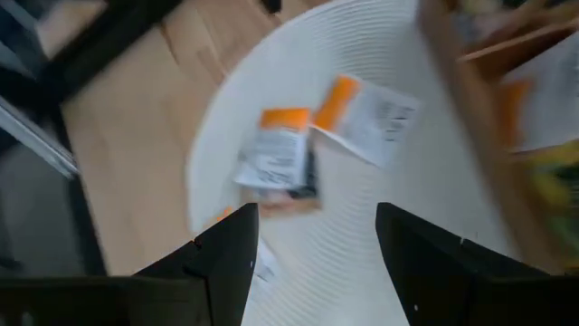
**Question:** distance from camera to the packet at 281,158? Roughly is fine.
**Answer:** Around 28 cm.

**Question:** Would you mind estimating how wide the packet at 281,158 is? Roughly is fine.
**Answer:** About 7 cm, judging by the image.

